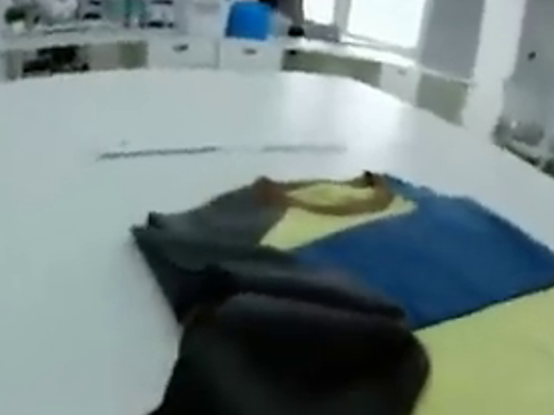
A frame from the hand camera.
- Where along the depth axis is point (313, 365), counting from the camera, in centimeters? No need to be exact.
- 16 centimeters.
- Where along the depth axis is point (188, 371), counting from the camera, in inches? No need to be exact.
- 6 inches.
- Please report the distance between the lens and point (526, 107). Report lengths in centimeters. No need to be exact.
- 409 centimeters.
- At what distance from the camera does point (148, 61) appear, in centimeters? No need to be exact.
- 216 centimeters.
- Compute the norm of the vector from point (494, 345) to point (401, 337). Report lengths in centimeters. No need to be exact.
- 8 centimeters.
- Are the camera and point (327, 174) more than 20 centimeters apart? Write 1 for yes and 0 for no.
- 1
